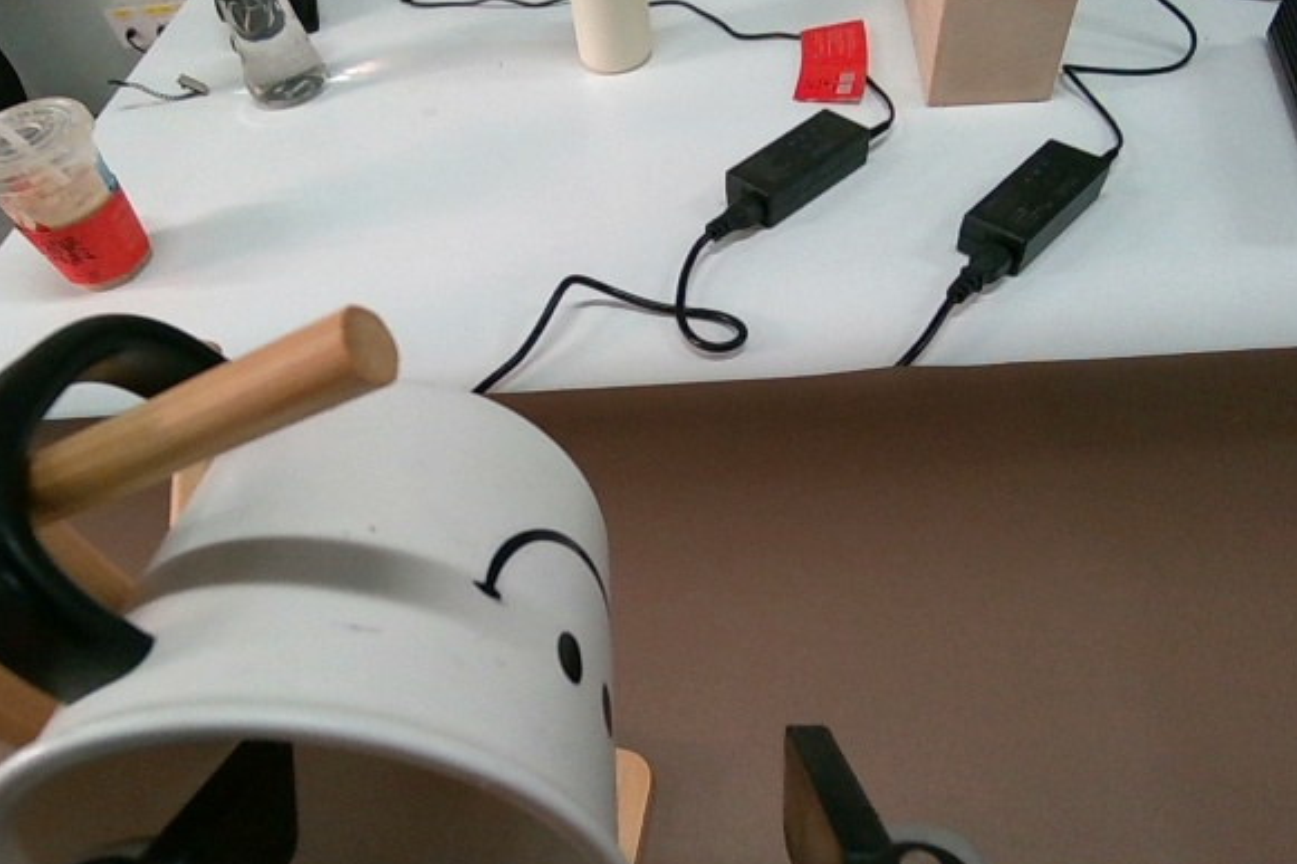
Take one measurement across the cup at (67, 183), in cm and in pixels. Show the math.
Real size ≈ 8.1 cm
Endpoints: (23, 232), (96, 152)
Size in the image = √((96 − 23)² + (232 − 152)²) = 108 px
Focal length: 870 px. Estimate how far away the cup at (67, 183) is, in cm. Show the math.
Depth = focal length × real size ÷ size in the image = 870 × 8.1 ÷ 108 = 65.2 cm
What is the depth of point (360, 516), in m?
0.132
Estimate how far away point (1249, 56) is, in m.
0.672
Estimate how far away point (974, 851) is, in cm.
34.6
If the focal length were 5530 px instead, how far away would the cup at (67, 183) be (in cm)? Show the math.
Depth = focal length × real size ÷ size in the image = 5530 × 8.1 ÷ 108 = 414.8 cm
